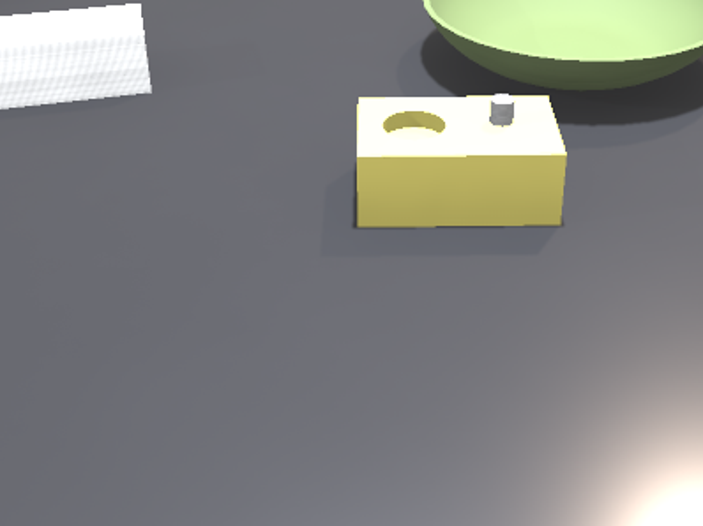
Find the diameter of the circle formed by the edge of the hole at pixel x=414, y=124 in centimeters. 2.4 centimetres
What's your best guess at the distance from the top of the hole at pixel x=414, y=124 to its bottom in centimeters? 0.7 centimetres
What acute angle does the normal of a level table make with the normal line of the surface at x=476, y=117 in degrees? 0°
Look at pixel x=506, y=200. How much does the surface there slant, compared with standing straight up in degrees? 0°
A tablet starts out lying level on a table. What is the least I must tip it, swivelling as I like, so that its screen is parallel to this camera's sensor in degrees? 55°
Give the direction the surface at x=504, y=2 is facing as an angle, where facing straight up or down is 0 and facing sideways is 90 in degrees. 37°
